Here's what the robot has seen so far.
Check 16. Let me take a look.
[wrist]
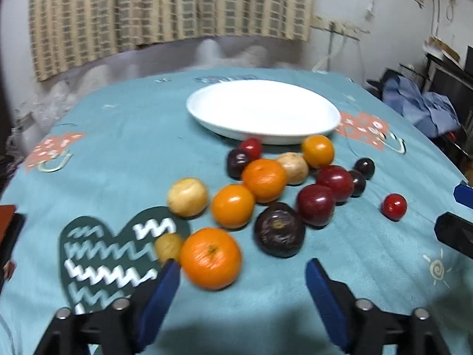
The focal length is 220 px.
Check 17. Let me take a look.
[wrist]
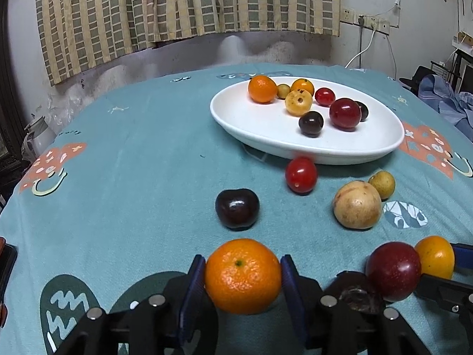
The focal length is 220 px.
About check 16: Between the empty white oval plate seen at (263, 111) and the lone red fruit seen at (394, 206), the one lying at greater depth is the empty white oval plate.
